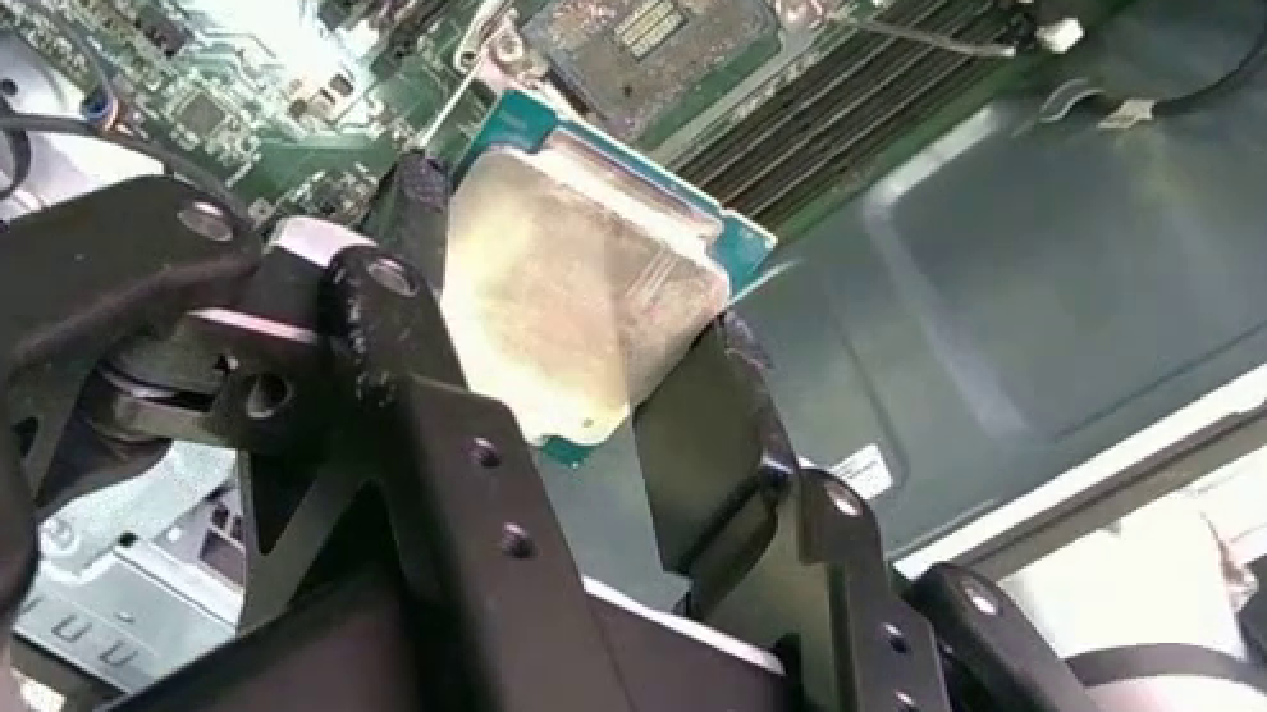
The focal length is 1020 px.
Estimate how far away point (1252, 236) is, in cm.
22.4
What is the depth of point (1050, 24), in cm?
28.5
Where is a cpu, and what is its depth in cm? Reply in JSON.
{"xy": [579, 290], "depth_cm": 14.5}
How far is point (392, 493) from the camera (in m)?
0.083
